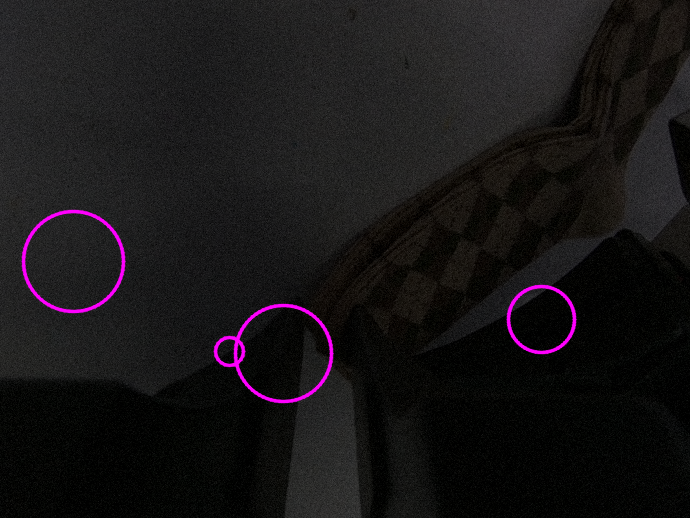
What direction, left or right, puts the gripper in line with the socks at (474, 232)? right
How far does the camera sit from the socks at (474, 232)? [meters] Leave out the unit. 0.181
